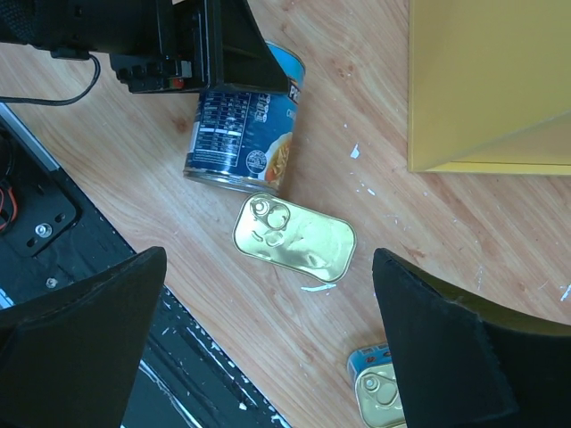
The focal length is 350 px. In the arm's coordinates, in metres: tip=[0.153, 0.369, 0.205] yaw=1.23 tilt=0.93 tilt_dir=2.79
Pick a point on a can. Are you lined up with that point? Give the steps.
Can: pixel (243, 131)
Spot straight below the gripper: (272, 245)
Gap right in the picture ≈ -0.021 m
Gap up in the picture ≈ 0.086 m
Picture right, in the arm's axes = (cos(yaw), sin(yaw)) = (cos(1.23), sin(1.23)) = (0.334, 0.942)
Picture up, in the arm's axes = (-sin(yaw), cos(yaw)) = (-0.942, 0.334)
Move = gap right · picture right + gap up · picture up = -0.021 · (0.334, 0.942) + 0.086 · (-0.942, 0.334) = (-0.088, 0.009) m
Goal = tip + move = (0.153, 0.369) + (-0.088, 0.009) = (0.065, 0.378) m
Length of the move = √((-0.088)² + 0.009²) = 0.088 m
Lined up (within 0.02 m)? 0.088 ≥ 0.02, so no
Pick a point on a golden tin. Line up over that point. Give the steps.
Golden tin: pixel (280, 232)
Spot straight below the gripper: (272, 245)
Gap right in the picture ≈ 0.007 m
Gap up in the picture ≈ 0.011 m
Picture right, in the arm's axes = (cos(yaw), sin(yaw)) = (cos(1.23), sin(1.23)) = (0.334, 0.942)
Picture up, in the arm's axes = (-sin(yaw), cos(yaw)) = (-0.942, 0.334)
Move = gap right · picture right + gap up · picture up = 0.007 · (0.334, 0.942) + 0.011 · (-0.942, 0.334) = (-0.008, 0.010) m
Goal = tip + move = (0.153, 0.369) + (-0.008, 0.010) = (0.145, 0.379) m
Length of the move = √((-0.008)² + 0.010²) = 0.013 m
Lined up to begin with (within 0.02 m)? 0.013 < 0.02, so yes
